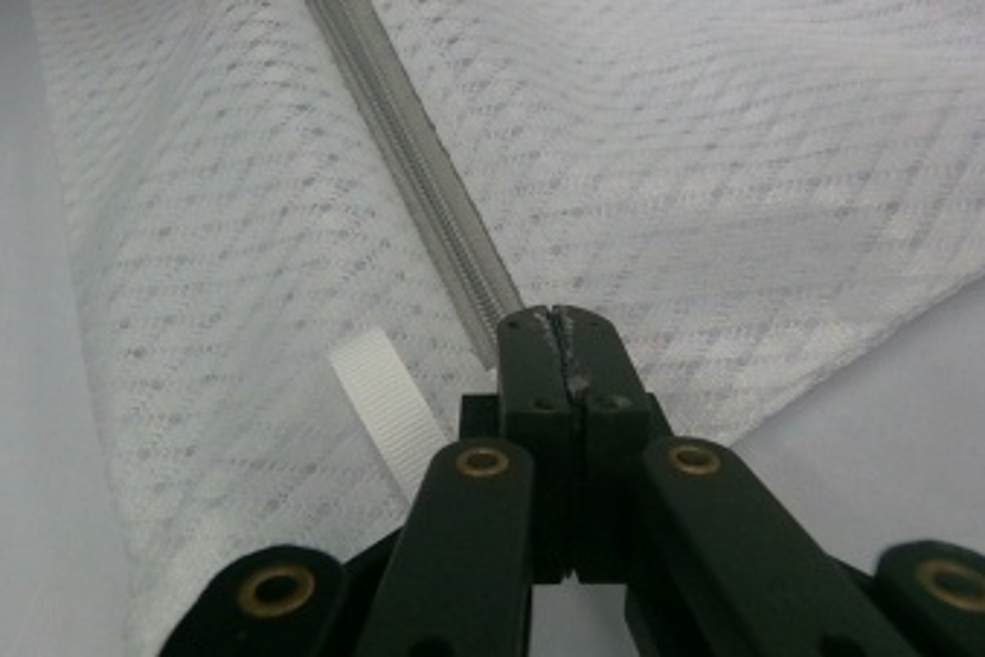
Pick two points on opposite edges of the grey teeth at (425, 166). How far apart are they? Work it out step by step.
Physical span ≈ 1.3 cm
Endpoints: (396, 181), (448, 156)
Span in the image = √((448 - 396)² + (181 - 156)²) = 58 px
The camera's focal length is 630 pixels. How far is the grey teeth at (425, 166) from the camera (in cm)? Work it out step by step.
Depth = focal length × physical span / span in the image = 630 × 1.3 / 58 = 14.1 cm
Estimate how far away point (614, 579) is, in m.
0.08
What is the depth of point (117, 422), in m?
0.12
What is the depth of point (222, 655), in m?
0.05
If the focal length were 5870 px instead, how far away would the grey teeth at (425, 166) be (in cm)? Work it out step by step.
Depth = focal length × physical span / span in the image = 5870 × 1.3 / 58 = 131.6 cm
